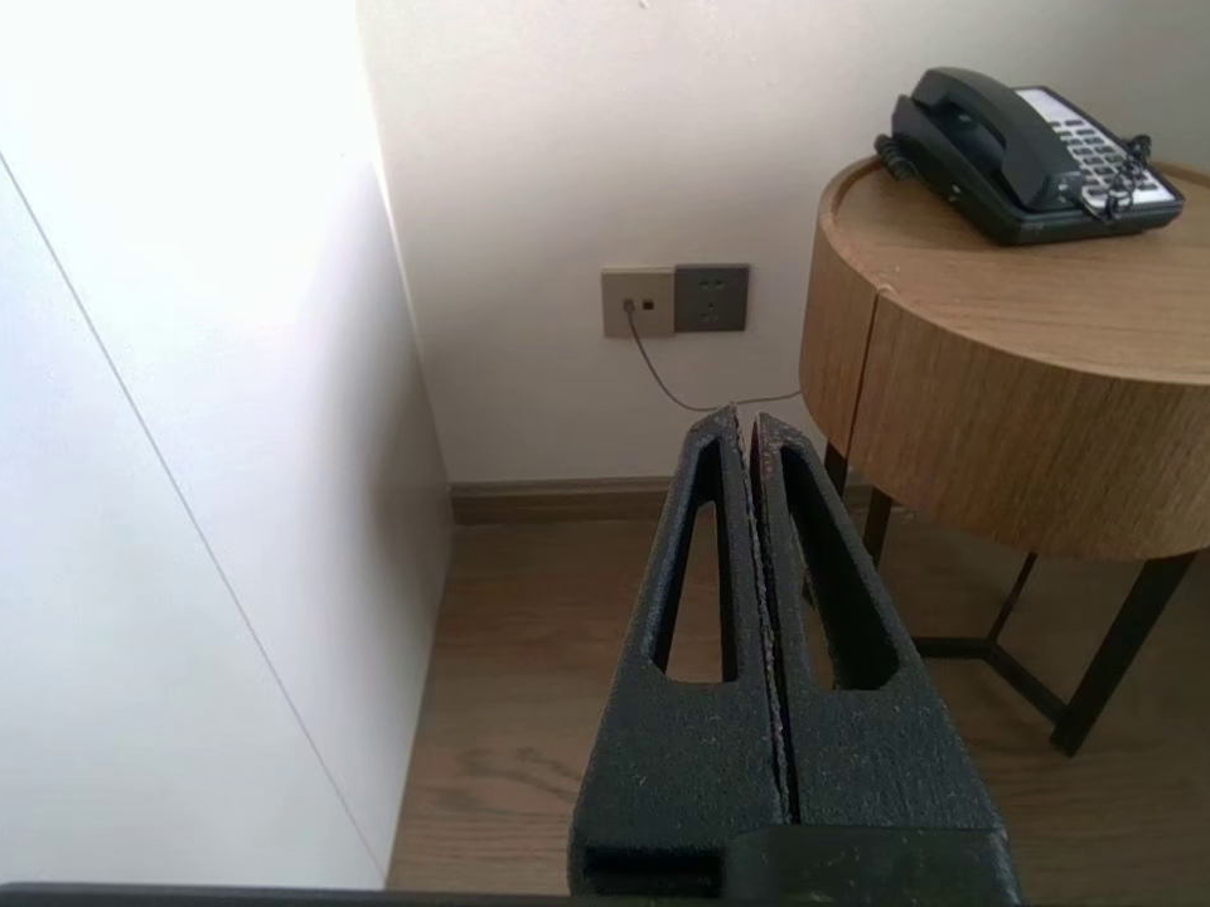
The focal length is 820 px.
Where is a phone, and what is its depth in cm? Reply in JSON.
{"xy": [1045, 180], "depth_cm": 58.4}
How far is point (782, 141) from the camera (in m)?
0.86
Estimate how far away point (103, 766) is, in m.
0.38
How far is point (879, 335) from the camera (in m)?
0.58
